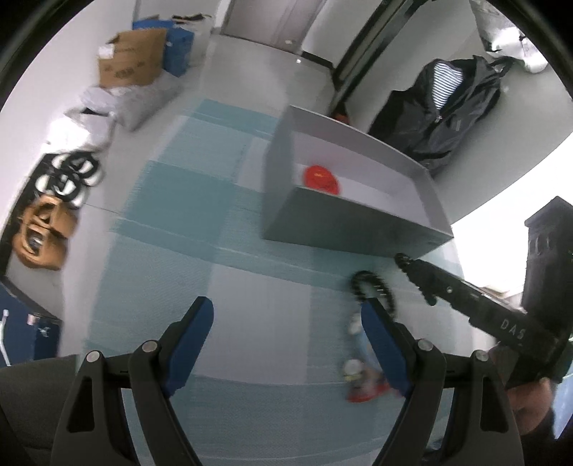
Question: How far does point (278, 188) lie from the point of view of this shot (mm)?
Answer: Approximately 146 millimeters

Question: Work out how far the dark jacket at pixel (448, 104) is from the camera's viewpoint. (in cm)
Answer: Approximately 32.2 centimeters

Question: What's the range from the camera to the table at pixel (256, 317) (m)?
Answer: Approximately 0.140 meters

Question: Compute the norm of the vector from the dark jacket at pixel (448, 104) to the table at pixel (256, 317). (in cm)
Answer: Approximately 56.2 centimeters

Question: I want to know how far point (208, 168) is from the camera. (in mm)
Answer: Approximately 174 millimeters

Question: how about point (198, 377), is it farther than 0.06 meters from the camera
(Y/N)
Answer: Y

